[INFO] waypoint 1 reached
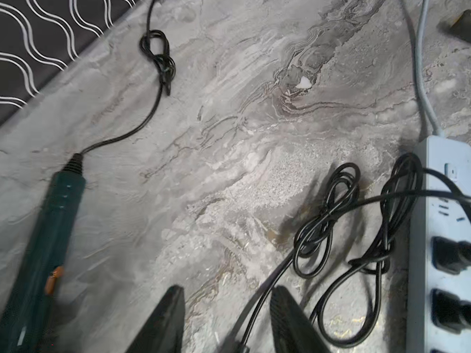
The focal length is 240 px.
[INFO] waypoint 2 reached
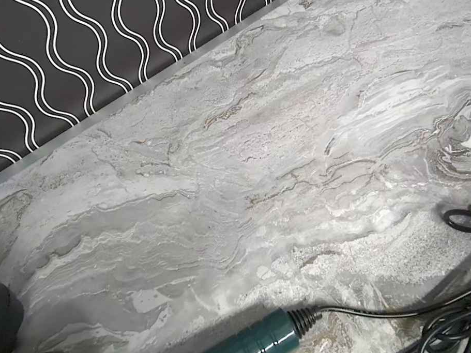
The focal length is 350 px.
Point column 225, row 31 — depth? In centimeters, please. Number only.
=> 51.9
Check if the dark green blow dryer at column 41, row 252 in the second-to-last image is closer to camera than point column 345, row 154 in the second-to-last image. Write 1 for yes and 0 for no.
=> 1
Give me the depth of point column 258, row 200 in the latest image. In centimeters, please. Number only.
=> 35.2
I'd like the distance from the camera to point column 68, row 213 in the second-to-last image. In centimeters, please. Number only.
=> 24.6
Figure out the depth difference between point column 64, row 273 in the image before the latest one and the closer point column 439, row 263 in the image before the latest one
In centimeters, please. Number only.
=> 3.6
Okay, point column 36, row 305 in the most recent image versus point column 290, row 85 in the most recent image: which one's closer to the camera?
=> point column 36, row 305 in the most recent image
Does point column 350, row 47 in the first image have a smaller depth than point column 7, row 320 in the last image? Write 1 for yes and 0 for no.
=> 0
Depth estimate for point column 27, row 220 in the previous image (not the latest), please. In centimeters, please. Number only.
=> 26.9
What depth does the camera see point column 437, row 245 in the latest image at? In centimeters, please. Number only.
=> 30.4
